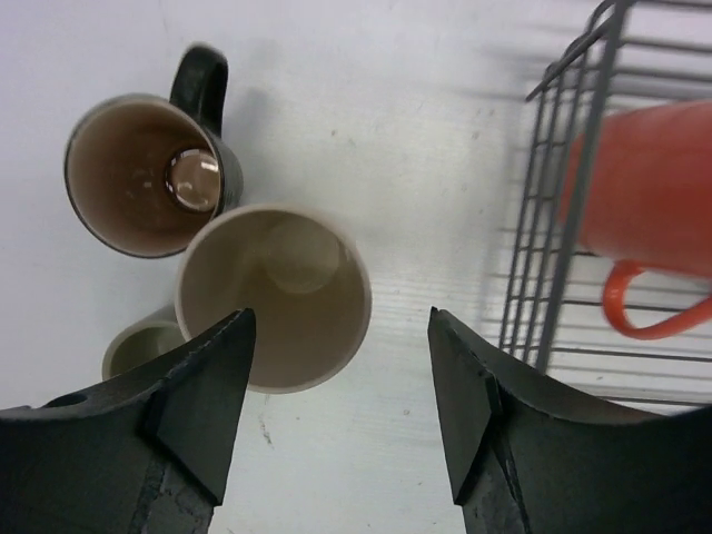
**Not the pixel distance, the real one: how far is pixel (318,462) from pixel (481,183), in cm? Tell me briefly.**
As the crow flies, pixel (318,462) to pixel (481,183) is 22.0 cm.

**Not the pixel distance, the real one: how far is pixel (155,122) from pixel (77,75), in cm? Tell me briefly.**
As the crow flies, pixel (155,122) to pixel (77,75) is 9.6 cm.

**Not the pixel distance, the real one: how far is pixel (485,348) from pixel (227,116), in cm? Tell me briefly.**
As the crow flies, pixel (485,348) to pixel (227,116) is 21.7 cm.

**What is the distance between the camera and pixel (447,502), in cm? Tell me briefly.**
The depth of pixel (447,502) is 31.6 cm.

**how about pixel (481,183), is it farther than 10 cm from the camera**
yes

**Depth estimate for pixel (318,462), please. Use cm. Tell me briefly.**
In camera coordinates, pixel (318,462) has a depth of 30.6 cm.

